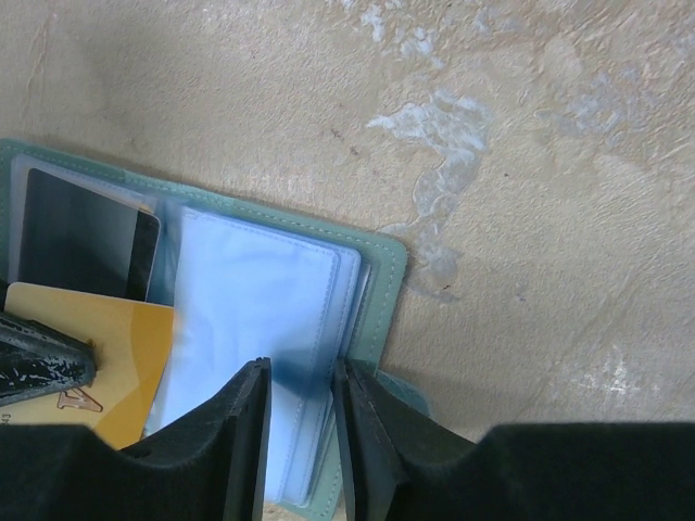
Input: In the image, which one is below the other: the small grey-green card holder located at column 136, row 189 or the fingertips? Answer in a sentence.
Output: The fingertips appear below the small grey-green card holder located at column 136, row 189 in the image.
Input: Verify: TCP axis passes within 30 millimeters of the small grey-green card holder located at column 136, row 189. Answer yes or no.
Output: no
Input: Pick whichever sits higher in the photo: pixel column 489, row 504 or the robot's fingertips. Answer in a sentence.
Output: In the photo, the robot's fingertips appear higher than pixel column 489, row 504.
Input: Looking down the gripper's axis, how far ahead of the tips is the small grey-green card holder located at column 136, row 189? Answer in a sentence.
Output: The remaining forward travel before the fingers are even with the small grey-green card holder located at column 136, row 189 is 0.061 meters.
